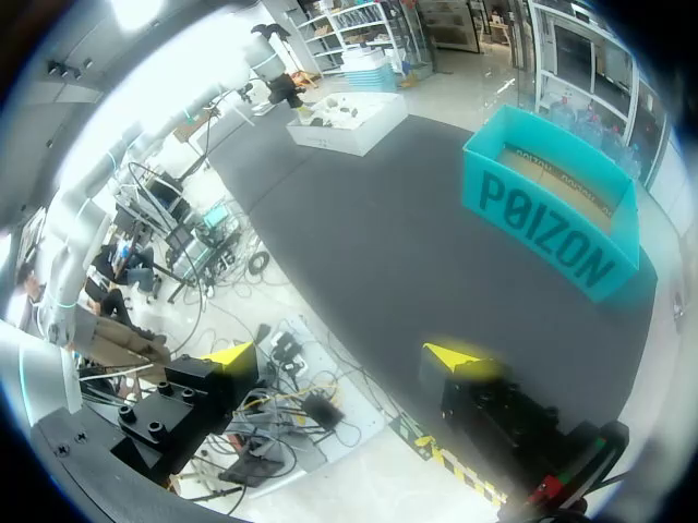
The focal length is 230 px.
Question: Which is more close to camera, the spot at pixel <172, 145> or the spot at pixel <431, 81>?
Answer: the spot at pixel <431, 81>

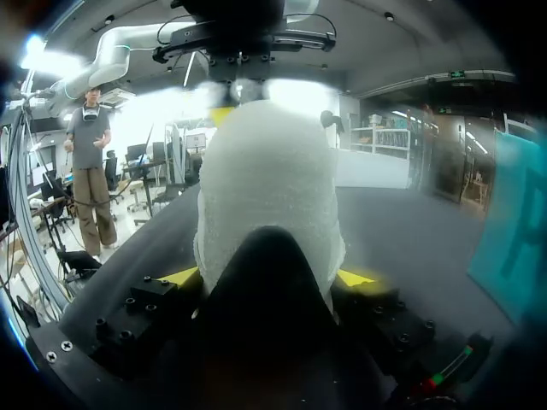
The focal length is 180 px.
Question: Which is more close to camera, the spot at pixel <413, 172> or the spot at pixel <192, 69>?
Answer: the spot at pixel <413, 172>

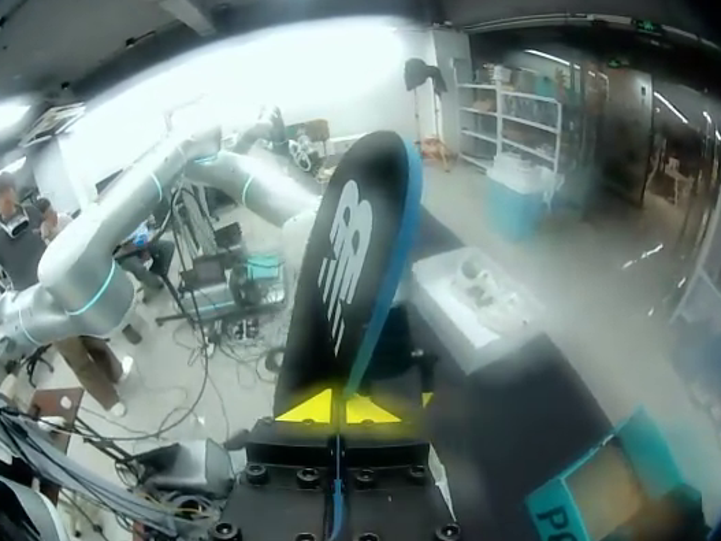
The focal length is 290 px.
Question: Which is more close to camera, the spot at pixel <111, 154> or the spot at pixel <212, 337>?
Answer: the spot at pixel <212, 337>

